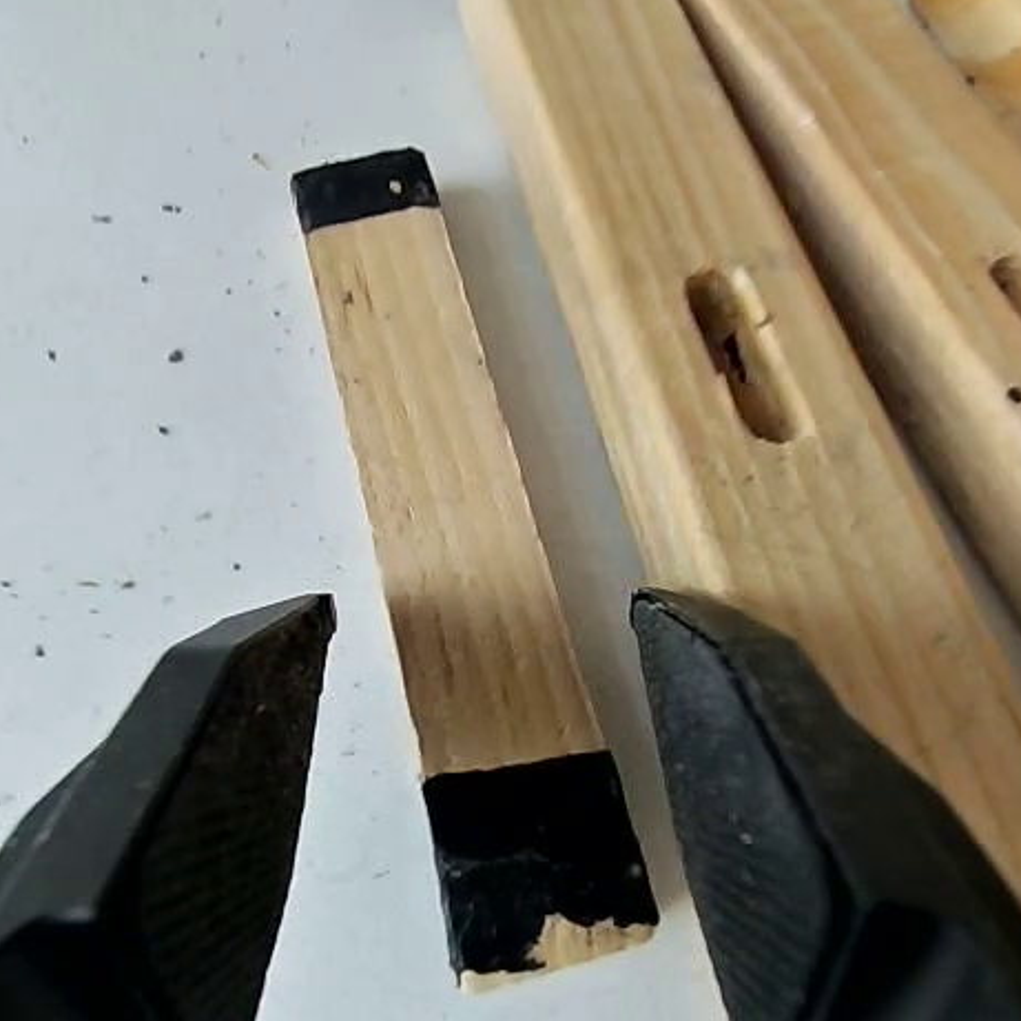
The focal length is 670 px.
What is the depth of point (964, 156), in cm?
12.0
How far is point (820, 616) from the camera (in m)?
0.091
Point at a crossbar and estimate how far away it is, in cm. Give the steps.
Pixel: (446, 548)
Opposite edges: (394, 152), (560, 963)
Size in pixels = √((560 - 394)² + (963 - 152)²) = 828 px
True size ≈ 14.5 cm
Distance from the camera = focal length · true size / size in pixels = 670 · 14.5 / 828 = 11.7 cm
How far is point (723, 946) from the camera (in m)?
0.072
